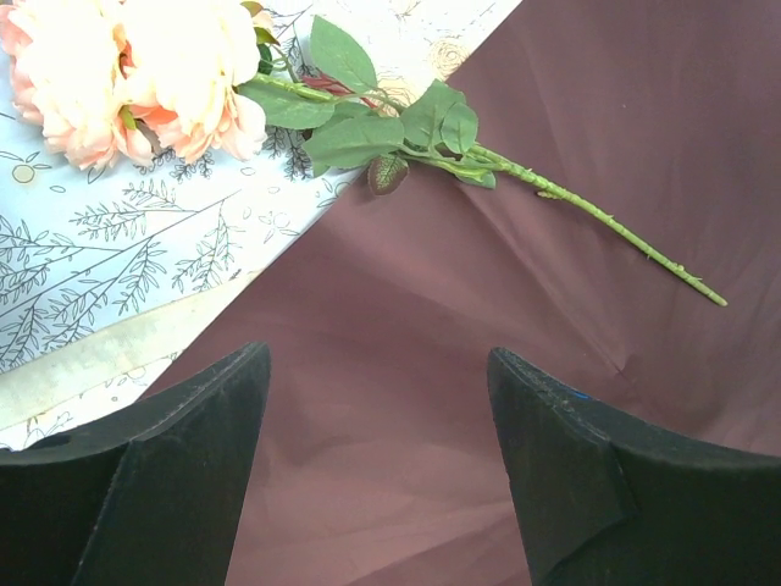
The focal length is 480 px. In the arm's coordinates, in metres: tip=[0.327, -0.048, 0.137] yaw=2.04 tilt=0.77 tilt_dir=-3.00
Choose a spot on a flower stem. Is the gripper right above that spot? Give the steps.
Flower stem: at (549, 189)
Spot straight below the gripper: (313, 297)
Gap right in the picture ≈ 0.136 m
Gap up in the picture ≈ 0.060 m
Picture right, in the arm's axes = (cos(yaw), sin(yaw)) = (cos(2.04), sin(2.04)) = (-0.452, 0.892)
Picture up, in the arm's axes = (-sin(yaw), cos(yaw)) = (-0.892, -0.452)
Move = gap right * picture right + gap up * picture up = 0.136 * (-0.452, 0.892) + 0.060 * (-0.892, -0.452) = (-0.115, 0.094) m
New position = tip + move = (0.327, -0.048) + (-0.115, 0.094) = (0.212, 0.046) m
Distance to move = sqrt((-0.115)^2 + 0.094^2) = 0.149 m
Lined up (within 0.02 m)? 0.149 >= 0.02, so no
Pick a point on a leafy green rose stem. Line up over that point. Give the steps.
Leafy green rose stem: at (489, 159)
Spot straight below the gripper: (313, 297)
Gap right in the picture ≈ 0.093 m
Gap up in the picture ≈ 0.074 m
Picture right, in the arm's axes = (cos(yaw), sin(yaw)) = (cos(2.04), sin(2.04)) = (-0.452, 0.892)
Picture up, in the arm's axes = (-sin(yaw), cos(yaw)) = (-0.892, -0.452)
Move = gap right * picture right + gap up * picture up = 0.093 * (-0.452, 0.892) + 0.074 * (-0.892, -0.452) = (-0.108, 0.050) m
New position = tip + move = (0.327, -0.048) + (-0.108, 0.050) = (0.219, 0.002) m
Distance to move = sqrt((-0.108)^2 + 0.050^2) = 0.119 m
Lined up before the move (within 0.02 m)? 0.119 >= 0.02, so no
